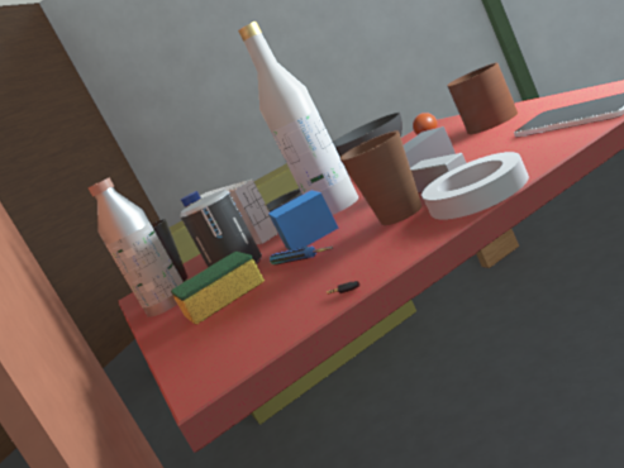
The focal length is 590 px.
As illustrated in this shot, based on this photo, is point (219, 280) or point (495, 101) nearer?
point (219, 280)

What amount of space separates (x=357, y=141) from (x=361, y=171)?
392 mm

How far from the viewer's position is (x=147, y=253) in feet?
2.64

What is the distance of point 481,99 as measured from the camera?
2.956 ft

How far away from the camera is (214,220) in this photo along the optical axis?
783mm

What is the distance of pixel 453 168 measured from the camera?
706 mm

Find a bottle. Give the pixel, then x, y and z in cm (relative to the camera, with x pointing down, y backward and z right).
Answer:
[136, 249], at (2.0, -79.7, -23.5)

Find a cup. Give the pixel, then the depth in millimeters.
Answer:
[384, 177], 670 millimeters

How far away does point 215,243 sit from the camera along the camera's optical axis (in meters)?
0.79

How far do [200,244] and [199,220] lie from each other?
0.118 ft

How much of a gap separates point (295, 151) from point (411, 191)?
23.3 centimetres

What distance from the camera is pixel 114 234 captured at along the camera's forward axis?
79.0 cm

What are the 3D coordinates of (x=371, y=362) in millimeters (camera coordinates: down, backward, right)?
(509, -2378, 238)

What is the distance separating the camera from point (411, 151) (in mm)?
821

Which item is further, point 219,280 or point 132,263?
point 132,263

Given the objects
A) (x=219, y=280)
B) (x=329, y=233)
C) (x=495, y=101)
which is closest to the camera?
(x=219, y=280)

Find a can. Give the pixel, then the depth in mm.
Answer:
(219,228), 786 mm

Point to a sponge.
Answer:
[217, 286]

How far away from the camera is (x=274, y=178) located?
230.6cm

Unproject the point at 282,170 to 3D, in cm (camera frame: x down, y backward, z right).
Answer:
(-26.0, -237.5, -11.7)

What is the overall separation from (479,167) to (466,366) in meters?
1.50
